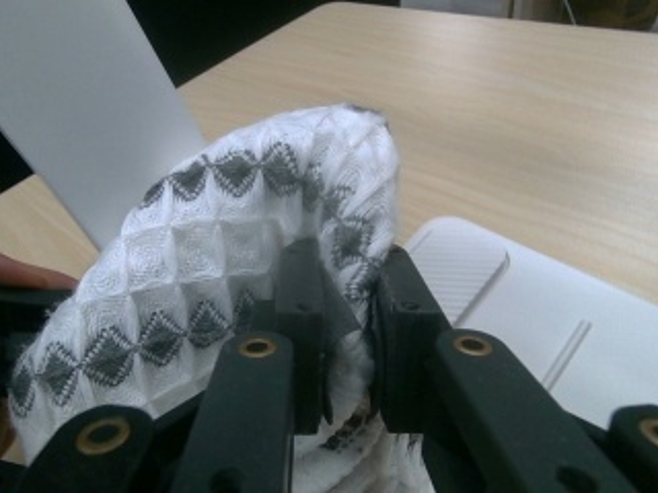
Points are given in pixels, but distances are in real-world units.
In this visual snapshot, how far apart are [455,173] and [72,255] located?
252 millimetres

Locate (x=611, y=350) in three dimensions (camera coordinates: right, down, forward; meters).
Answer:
(0.106, 0.039, 0.175)

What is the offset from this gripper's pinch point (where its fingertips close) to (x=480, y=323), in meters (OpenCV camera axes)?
(0.061, 0.025, 0.076)

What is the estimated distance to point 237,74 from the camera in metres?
0.433

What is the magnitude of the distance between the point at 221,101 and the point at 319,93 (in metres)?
0.092

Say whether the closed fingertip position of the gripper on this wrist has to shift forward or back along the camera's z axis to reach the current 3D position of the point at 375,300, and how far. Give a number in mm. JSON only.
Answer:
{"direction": "back", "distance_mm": 26}

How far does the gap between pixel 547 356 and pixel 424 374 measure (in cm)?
12.3

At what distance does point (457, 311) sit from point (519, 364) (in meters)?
0.126

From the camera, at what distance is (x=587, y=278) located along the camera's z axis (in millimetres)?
197

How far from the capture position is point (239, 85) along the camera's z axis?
1.373 ft

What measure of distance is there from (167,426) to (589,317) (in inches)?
6.97

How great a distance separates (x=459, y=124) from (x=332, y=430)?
0.908 feet

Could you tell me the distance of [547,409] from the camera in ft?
0.188

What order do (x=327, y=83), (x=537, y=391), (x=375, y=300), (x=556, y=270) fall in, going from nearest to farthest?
(x=537, y=391)
(x=375, y=300)
(x=556, y=270)
(x=327, y=83)

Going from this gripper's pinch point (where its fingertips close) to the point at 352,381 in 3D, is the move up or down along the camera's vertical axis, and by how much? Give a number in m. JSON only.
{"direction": "down", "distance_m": 0.019}

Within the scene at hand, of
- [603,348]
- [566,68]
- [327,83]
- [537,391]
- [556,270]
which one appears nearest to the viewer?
[537,391]

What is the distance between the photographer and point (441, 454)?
7.1 cm

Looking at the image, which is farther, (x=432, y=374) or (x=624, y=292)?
(x=624, y=292)

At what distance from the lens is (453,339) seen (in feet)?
0.236

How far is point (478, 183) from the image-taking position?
0.273 m

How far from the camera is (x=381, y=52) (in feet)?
1.369

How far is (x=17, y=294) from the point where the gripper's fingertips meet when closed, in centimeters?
10.6

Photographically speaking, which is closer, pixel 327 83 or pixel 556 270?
pixel 556 270

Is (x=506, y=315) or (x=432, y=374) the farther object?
(x=506, y=315)

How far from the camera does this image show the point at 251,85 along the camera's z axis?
0.414 m

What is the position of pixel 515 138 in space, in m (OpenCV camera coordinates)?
(0.120, -0.070, 0.298)

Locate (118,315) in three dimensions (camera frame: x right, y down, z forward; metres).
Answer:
(-0.043, 0.014, 0.089)
